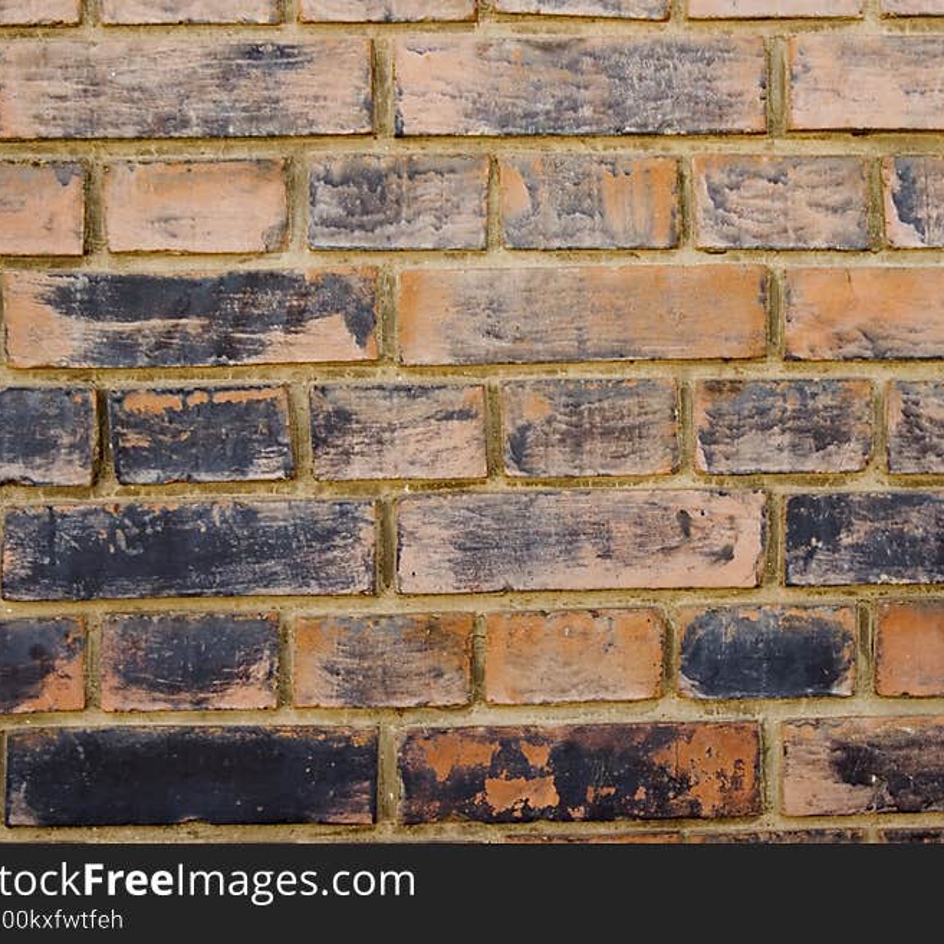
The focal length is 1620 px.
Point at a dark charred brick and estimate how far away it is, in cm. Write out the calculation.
Position in the image: (188, 318)
Edges: (7, 321), (372, 315)
Apparent size = √((372 - 7)² + (321 - 315)²) = 365 px
Real size ≈ 21.2 cm
Depth = focal length × real size / apparent size = 1620 × 21.2 / 365 = 94.1 cm
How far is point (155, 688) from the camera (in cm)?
95.4
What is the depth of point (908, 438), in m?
0.953
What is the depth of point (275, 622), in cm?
95.5
